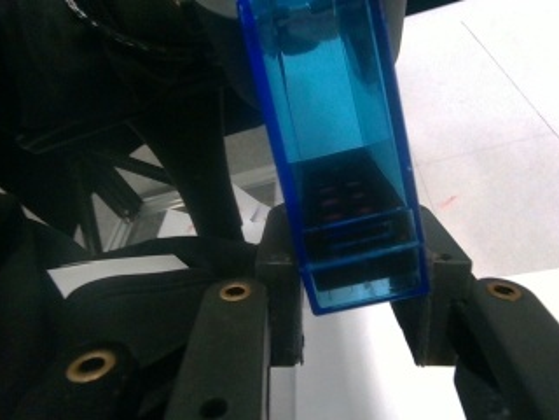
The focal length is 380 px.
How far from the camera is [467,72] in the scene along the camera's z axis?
310 mm

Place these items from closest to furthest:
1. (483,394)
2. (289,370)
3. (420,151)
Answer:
(483,394) < (289,370) < (420,151)

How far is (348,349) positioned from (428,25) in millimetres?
346

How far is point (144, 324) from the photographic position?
237mm

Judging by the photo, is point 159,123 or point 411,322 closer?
point 411,322

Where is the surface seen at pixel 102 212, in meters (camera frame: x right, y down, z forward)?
(-0.626, 0.009, 1.406)

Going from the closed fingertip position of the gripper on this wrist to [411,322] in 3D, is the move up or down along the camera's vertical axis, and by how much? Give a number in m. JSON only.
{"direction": "down", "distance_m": 0.018}

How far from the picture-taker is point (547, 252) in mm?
184

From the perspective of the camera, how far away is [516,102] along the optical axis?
0.872ft

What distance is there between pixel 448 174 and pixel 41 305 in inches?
10.90

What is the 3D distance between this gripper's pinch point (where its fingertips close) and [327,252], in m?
0.037

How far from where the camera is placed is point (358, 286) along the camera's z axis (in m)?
0.073

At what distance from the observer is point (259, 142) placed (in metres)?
1.512

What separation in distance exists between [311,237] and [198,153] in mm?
357

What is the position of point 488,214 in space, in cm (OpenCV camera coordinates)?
(12.2, 0.3, 21.2)

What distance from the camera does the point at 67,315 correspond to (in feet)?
0.798

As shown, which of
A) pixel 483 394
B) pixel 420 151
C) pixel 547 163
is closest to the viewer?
pixel 483 394

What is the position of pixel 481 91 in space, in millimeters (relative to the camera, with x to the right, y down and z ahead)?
(160, -94, 287)

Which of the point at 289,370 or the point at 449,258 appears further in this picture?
the point at 289,370

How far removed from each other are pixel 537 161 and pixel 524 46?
0.147m

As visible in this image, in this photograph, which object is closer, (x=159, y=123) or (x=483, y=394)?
(x=483, y=394)

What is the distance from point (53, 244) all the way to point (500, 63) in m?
0.401

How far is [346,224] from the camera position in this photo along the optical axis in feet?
0.243

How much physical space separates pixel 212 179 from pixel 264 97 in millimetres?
377

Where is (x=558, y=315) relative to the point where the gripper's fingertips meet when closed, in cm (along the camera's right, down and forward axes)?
(11.0, 4.2, 5.2)

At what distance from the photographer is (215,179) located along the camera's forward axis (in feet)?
1.453

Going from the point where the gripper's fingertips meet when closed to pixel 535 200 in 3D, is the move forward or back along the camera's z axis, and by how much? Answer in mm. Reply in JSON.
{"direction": "forward", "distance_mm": 95}
